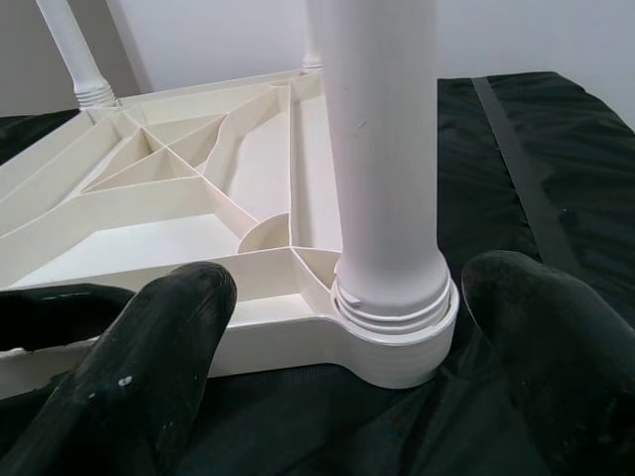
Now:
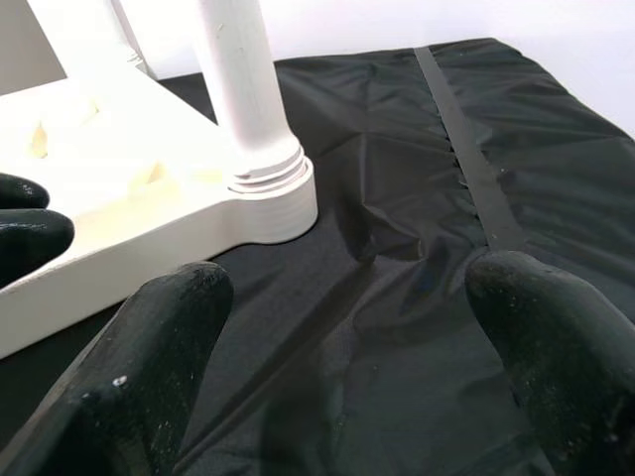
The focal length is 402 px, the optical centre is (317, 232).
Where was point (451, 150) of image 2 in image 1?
[512, 186]
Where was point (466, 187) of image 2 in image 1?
[528, 226]
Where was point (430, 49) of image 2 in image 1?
[488, 80]
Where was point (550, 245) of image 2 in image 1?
[615, 292]
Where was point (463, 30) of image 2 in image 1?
[523, 63]
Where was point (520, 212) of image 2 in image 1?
[583, 255]
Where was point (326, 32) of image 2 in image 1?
hidden
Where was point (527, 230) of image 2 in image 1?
[591, 274]
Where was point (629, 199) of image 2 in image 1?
out of view
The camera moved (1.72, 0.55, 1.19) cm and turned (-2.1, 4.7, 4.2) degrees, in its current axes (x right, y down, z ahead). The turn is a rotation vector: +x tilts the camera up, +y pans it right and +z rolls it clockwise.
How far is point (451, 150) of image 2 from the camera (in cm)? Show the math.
In image 1: (512, 186)
Lens distortion: small
Corrected for the turn = (512, 186) rotated by (2.1, -4.7, -4.2) degrees = (469, 160)
Shift in x = 469 - 451 = 18 px
Pixels from centre = 469 - 317 = 152 px
Depth = (focal length * move right - pixels from centre * move ahead) / shift = (402 * 1.72 - 152 * 1.19) / 18 = (691.44 - 180.88) / 18 = 510.56 / 18 = 28.4 cm
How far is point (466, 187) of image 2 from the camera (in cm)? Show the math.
In image 1: (528, 226)
Lens distortion: small
Corrected for the turn = (528, 226) rotated by (2.1, -4.7, -4.2) degrees = (486, 198)
Shift in x = 486 - 466 = 20 px
Pixels from centre = 486 - 317 = 169 px
Depth = (focal length * move right - pixels from centre * move ahead) / shift = (402 * 1.72 - 169 * 1.19) / 20 = (691.44 - 201.11) / 20 = 490.33 / 20 = 24.5 cm
